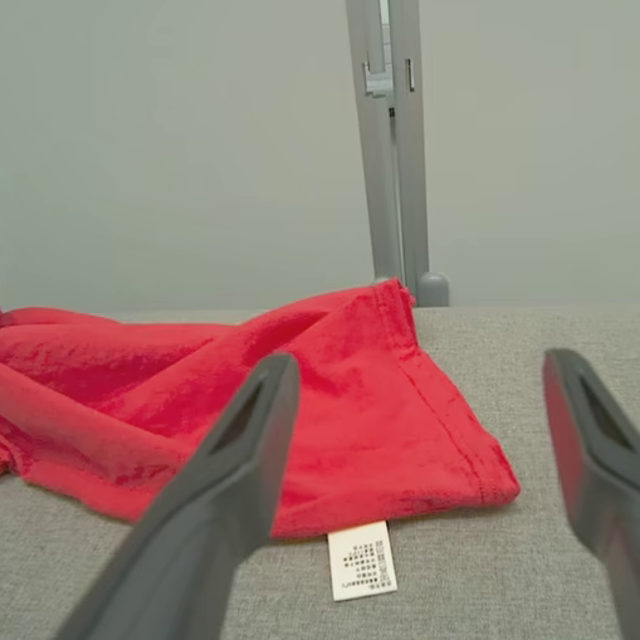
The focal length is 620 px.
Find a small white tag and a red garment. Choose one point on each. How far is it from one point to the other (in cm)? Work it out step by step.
Small white tag: at (362, 551), depth ≈ 26.5 cm
Red garment: at (143, 387), depth ≈ 33.6 cm
Difference in the image plane ≈ 13.8 cm
Depth difference = 33.6 − 26.5 = 7.1 cm
Total distance = √(difference in the image plane² + depth difference²) = √(13.8² + 7.1²) = 15.5 cm
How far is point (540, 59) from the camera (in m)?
0.613
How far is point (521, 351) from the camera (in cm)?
40.1
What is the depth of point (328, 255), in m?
0.716
